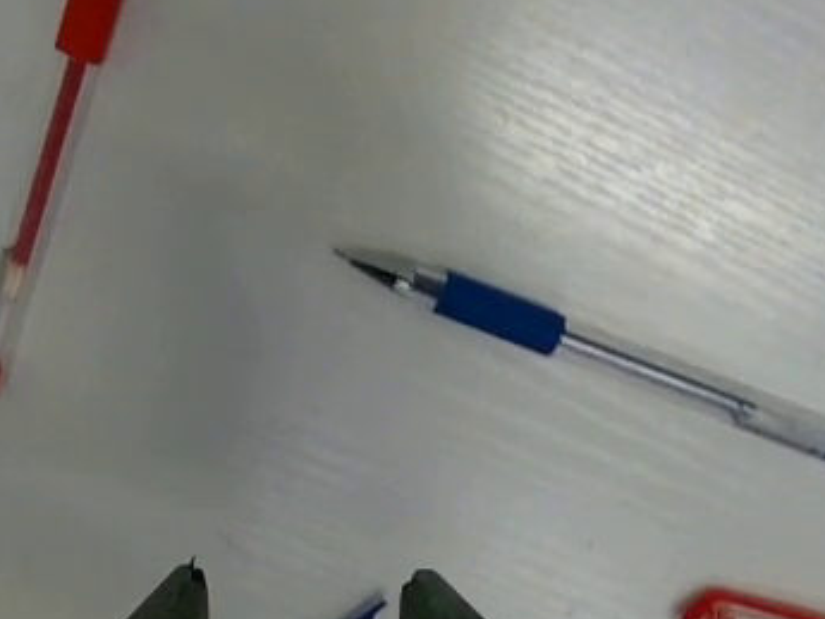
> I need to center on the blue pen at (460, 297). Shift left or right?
Right.
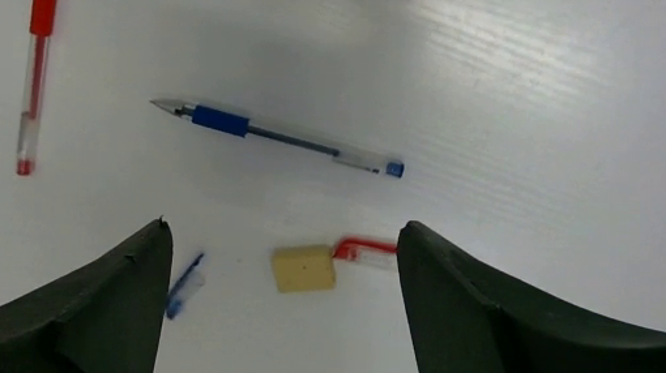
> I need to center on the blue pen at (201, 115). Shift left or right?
Left.
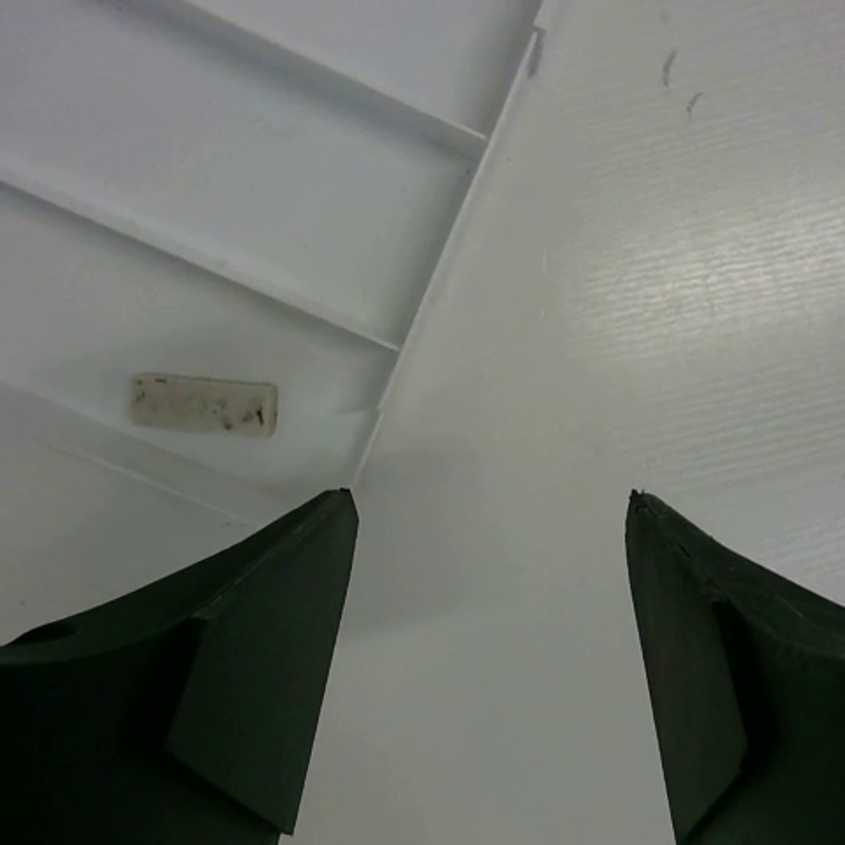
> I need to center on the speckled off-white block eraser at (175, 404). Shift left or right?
Left.
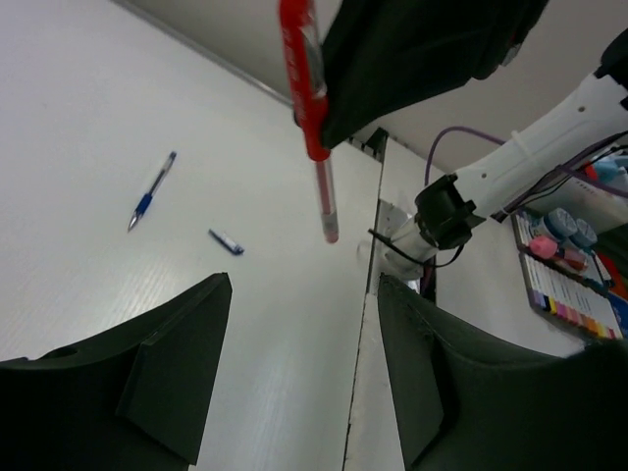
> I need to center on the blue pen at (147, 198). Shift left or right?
Left.
